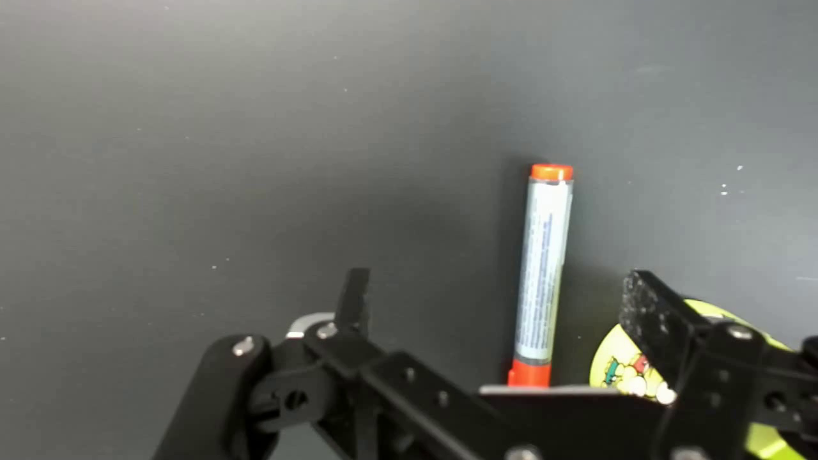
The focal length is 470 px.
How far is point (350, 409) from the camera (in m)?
0.102
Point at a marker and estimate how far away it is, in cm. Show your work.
Position in the image: (549, 181)
Endpoints: (521, 273), (560, 277)
Apparent span = √((560 − 521)² + (277 − 273)²) = 39 px
Real span ≈ 1.7 cm
Distance = focal length × real span / apparent span = 470 × 1.7 / 39 = 20.5 cm
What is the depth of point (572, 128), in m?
0.212
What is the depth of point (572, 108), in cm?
21.0
